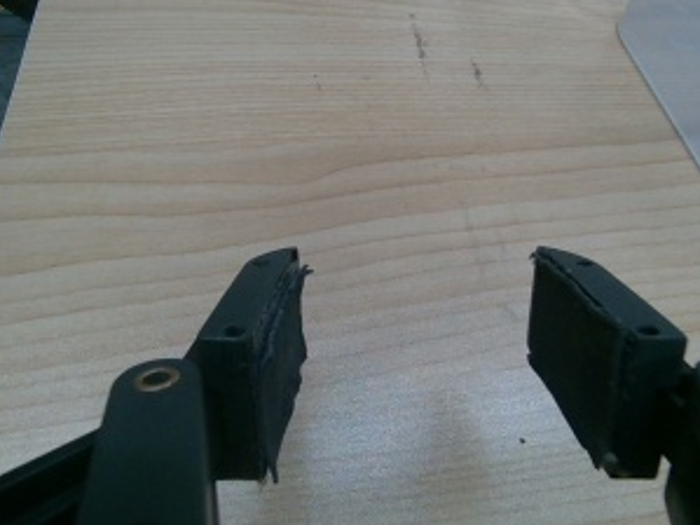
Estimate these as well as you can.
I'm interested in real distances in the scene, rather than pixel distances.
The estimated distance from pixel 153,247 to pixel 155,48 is 0.09 m.
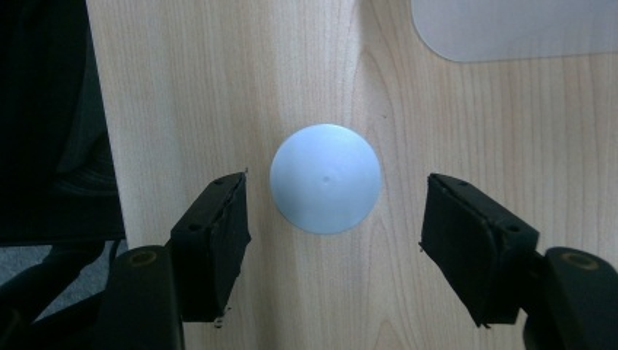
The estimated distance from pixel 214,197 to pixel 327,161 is 0.04 m.
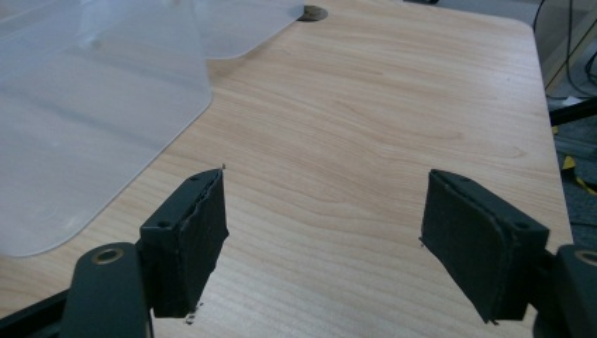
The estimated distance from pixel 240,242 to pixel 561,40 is 1.24 m.
